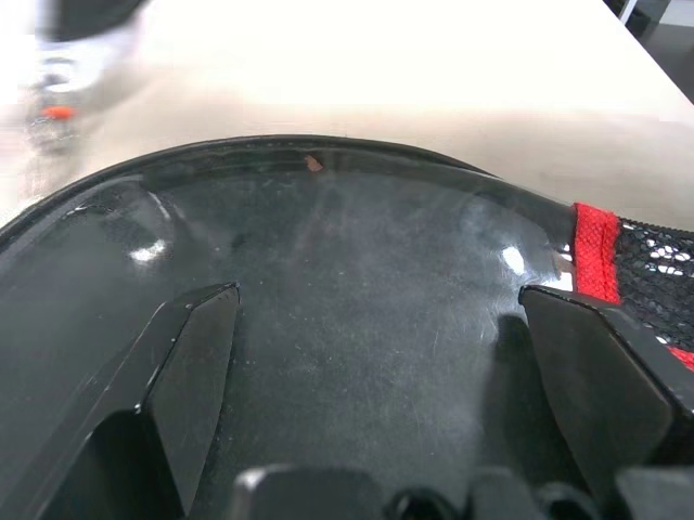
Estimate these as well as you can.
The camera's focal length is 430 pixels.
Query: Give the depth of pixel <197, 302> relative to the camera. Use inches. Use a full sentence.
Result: From where the picture was taken, pixel <197, 302> is about 3.2 in away.
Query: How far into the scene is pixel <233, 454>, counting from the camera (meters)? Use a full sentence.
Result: Relative to the camera, pixel <233, 454> sits at a depth of 0.087 m.
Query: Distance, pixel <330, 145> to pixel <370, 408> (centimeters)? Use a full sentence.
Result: Pixel <370, 408> lies at a distance from pixel <330, 145> of about 10.1 cm.
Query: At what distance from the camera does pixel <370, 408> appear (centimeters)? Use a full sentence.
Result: Pixel <370, 408> is at a depth of 9.5 cm.
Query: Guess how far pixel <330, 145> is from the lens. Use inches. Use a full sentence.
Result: Looking through the camera, pixel <330, 145> is about 6.3 in away.
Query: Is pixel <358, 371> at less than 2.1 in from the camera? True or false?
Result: False
